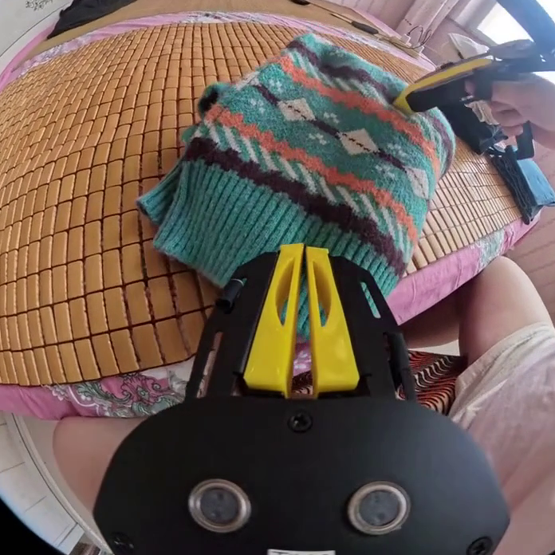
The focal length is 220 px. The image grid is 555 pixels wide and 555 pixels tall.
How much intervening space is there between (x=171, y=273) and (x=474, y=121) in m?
0.915

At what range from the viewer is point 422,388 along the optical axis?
1.003 ft

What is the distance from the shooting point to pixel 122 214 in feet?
0.775

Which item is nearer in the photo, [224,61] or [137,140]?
[137,140]

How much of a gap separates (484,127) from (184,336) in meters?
0.947

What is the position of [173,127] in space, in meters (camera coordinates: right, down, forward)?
(-0.172, -0.223, 0.280)

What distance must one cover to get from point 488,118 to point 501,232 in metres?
0.394

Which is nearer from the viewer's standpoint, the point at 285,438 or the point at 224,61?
the point at 285,438

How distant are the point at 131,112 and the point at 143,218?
229mm

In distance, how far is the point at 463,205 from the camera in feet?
1.240

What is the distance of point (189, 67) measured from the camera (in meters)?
0.330

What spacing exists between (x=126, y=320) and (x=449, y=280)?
0.496 m

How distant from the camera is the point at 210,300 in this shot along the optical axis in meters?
0.236

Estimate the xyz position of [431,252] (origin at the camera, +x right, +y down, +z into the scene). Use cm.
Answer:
(25.2, -3.5, 31.2)

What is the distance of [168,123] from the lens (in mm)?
281

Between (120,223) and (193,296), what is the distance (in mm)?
132

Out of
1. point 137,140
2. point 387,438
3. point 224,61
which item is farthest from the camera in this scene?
point 224,61

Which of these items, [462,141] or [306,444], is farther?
[462,141]

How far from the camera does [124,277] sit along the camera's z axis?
222 mm

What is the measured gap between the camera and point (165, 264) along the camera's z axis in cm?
23.5

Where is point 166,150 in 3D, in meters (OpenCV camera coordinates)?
(-0.165, -0.172, 0.267)

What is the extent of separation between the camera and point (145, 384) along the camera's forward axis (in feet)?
0.693

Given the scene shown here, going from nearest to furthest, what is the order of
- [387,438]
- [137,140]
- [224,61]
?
1. [387,438]
2. [137,140]
3. [224,61]
